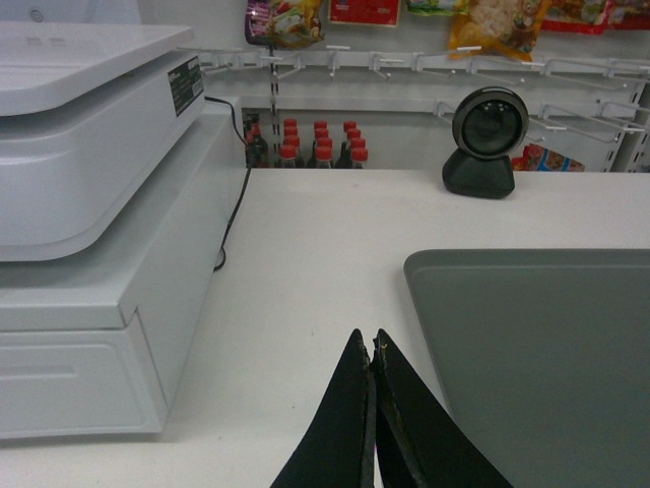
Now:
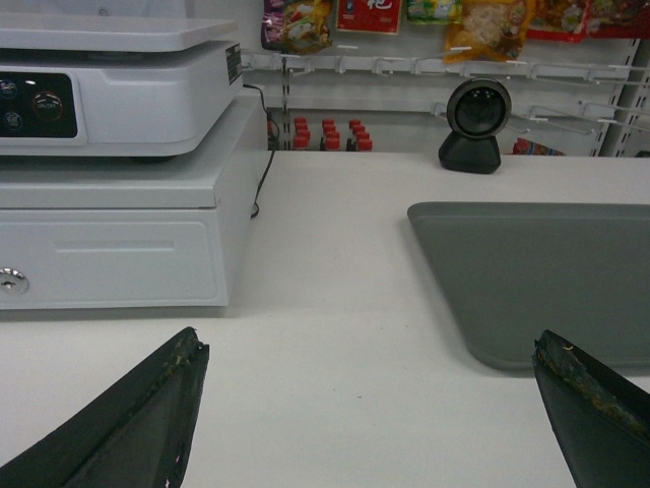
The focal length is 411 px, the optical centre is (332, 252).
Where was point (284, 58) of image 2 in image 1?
[272, 54]
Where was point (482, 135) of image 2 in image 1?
[494, 155]
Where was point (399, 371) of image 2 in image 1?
out of view
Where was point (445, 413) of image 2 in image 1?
out of view
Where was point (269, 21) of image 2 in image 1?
[254, 13]
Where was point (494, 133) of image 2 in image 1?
[507, 152]
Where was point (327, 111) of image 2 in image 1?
[320, 111]
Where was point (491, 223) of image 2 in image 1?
[505, 275]
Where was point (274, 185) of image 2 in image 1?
[250, 218]
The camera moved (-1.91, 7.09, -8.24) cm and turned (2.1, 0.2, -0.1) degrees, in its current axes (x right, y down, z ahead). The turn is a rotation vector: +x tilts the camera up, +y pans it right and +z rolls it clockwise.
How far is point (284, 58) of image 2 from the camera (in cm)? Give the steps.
Same point in image 1: (272, 54)
Lens distortion: small
Corrected for the turn = (272, 54) rotated by (-2.1, -0.2, 0.1) degrees = (272, 72)
Shift in y = 72 - 58 = 14 px
Pixels from centre = 72 - 252 = -180 px
Depth = (focal length × move down - pixels from centre × move ahead) / shift = (411 × 7.09 - (-180) × (-8.24)) / 14 = (2913.99 - 1483.2) / 14 = 1430.79 / 14 = 102.2 cm
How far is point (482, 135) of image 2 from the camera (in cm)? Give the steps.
Same point in image 1: (494, 155)
Lens distortion: small
Corrected for the turn = (494, 155) rotated by (-2.1, -0.2, 0.1) degrees = (491, 171)
Shift in y = 171 - 135 = 36 px
Pixels from centre = 171 - 252 = -81 px
Depth = (focal length × move down - pixels from centre × move ahead) / shift = (411 × 7.09 - (-81) × (-8.24)) / 36 = (2913.99 - 667.44) / 36 = 2246.55 / 36 = 62.4 cm
